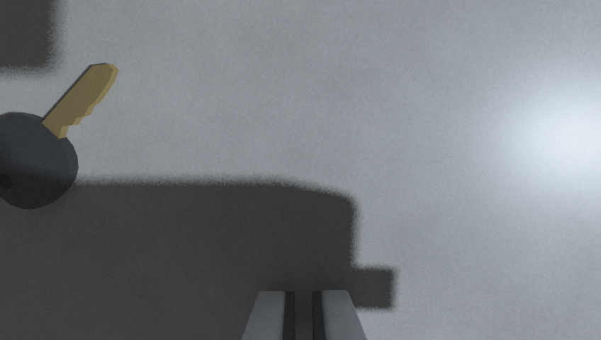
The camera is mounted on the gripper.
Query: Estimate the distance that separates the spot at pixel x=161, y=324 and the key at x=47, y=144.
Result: ~57 mm
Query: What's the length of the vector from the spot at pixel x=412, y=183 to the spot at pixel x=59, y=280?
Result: ~100 mm
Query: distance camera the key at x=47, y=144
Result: ~96 mm
